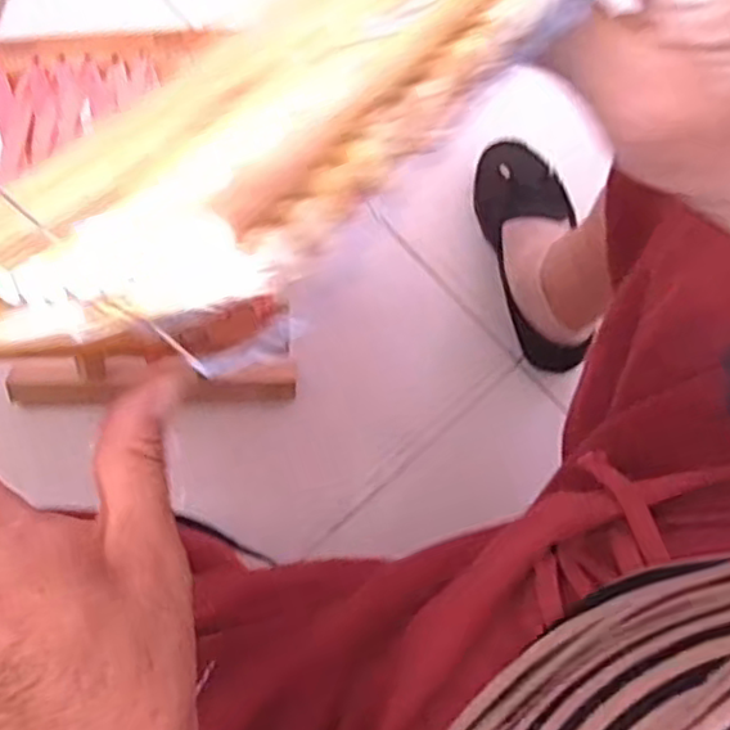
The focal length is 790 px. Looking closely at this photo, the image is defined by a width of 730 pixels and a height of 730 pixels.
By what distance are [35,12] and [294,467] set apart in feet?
1.85

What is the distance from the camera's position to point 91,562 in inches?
7.87

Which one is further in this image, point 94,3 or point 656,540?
point 94,3

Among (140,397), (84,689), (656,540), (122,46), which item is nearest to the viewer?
(84,689)

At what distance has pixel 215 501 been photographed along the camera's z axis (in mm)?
740

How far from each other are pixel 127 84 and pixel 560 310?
0.40 m

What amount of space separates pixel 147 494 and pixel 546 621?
21.1 cm

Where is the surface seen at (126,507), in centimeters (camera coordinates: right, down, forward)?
(-6.6, 3.9, 21.3)

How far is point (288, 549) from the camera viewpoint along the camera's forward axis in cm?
75.4

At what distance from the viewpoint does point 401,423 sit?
78.7 centimetres

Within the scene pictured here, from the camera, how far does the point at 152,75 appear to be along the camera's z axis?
567 mm

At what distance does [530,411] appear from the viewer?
79.3 centimetres

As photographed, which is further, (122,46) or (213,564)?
(122,46)

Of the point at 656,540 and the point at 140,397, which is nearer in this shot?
the point at 140,397

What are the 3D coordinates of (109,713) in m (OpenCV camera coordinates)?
(-0.066, 0.090, 0.201)

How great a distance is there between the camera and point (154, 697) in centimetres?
21.0

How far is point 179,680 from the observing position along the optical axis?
0.22 m

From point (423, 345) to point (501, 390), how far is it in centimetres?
8.8

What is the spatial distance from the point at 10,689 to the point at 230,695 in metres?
0.20

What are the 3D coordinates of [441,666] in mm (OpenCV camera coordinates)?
(33, 133, 358)

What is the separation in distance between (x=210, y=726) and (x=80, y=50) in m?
0.47

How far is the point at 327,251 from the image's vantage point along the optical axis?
0.79 m

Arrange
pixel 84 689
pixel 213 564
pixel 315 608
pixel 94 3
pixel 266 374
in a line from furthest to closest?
pixel 94 3
pixel 266 374
pixel 213 564
pixel 315 608
pixel 84 689
